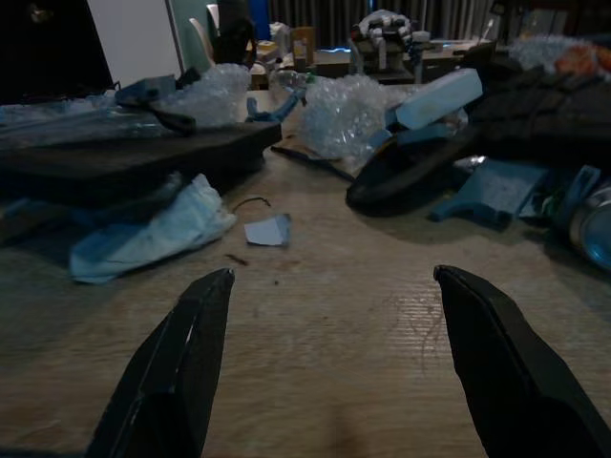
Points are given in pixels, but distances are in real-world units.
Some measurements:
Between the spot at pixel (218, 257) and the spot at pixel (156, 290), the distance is 4.4 centimeters.
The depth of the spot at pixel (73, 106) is 35.0 centimeters.
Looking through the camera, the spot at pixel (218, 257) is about 25.8 centimeters away.
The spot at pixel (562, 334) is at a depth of 18.6 centimeters.
